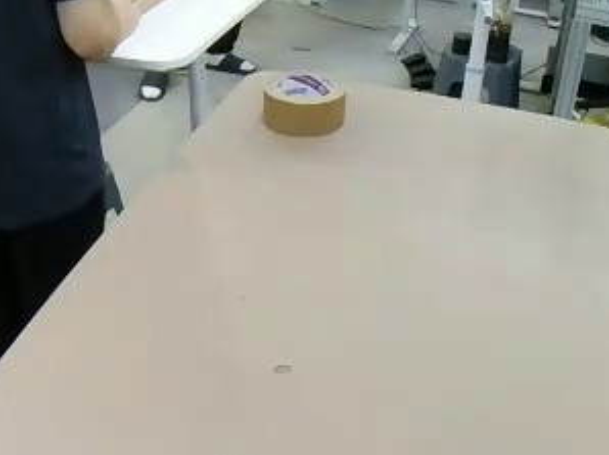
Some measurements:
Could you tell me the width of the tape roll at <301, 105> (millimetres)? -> 103 millimetres
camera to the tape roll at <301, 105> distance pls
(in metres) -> 0.915 metres
